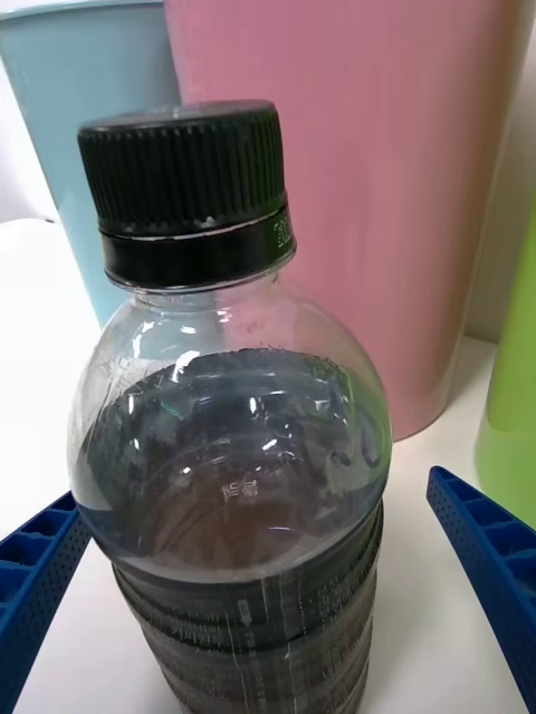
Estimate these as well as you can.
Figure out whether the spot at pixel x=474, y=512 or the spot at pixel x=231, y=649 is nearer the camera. The spot at pixel x=231, y=649
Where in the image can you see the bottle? x=235, y=446
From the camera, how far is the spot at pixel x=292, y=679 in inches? 3.9 inches
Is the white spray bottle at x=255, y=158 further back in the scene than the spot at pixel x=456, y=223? Not visible
